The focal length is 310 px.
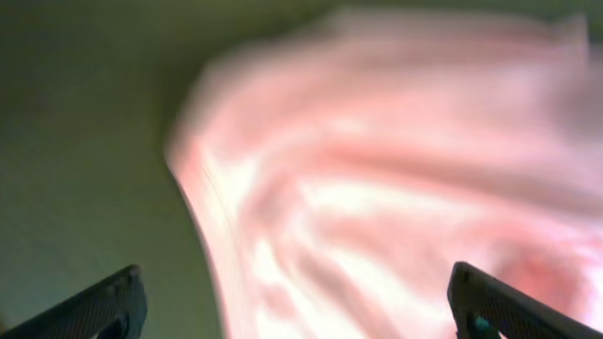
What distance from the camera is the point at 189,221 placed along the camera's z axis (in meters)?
0.173

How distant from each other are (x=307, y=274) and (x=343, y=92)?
0.385ft

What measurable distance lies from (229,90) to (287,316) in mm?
139

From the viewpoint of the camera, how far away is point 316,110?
19.6 cm

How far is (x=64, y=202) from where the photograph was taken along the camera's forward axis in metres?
0.155

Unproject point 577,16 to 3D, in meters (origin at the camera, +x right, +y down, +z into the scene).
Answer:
(0.236, -0.130, 0.267)

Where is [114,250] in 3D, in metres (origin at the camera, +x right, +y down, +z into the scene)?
(-0.098, 0.042, 0.162)

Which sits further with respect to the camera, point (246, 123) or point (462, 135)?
point (462, 135)

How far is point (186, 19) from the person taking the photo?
0.173 meters

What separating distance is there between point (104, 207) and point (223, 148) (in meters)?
0.068

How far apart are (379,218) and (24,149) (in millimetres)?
201

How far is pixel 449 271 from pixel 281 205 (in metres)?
0.136

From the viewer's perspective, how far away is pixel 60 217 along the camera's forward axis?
155 millimetres

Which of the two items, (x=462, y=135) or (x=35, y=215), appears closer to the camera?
(x=35, y=215)

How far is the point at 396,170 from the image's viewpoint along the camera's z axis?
0.213 meters

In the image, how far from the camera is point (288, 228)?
19.0cm

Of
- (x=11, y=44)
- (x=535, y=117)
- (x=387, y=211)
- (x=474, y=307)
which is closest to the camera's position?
(x=474, y=307)

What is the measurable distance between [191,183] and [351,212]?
0.100 m

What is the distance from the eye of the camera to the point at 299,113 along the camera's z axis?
7.59 inches

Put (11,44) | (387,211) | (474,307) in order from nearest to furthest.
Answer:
(474,307), (11,44), (387,211)

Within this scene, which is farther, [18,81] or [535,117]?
[535,117]

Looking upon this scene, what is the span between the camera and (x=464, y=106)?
231mm

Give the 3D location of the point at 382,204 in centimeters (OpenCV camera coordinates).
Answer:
(5.4, 2.3, 21.0)
